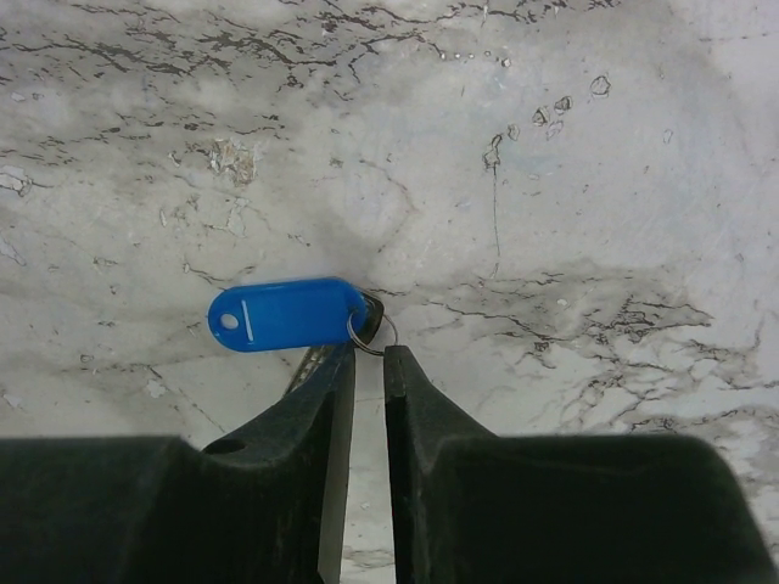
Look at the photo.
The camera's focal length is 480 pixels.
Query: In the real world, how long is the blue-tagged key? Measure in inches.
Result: ~1.9 in
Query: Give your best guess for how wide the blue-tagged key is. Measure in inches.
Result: ~0.8 in
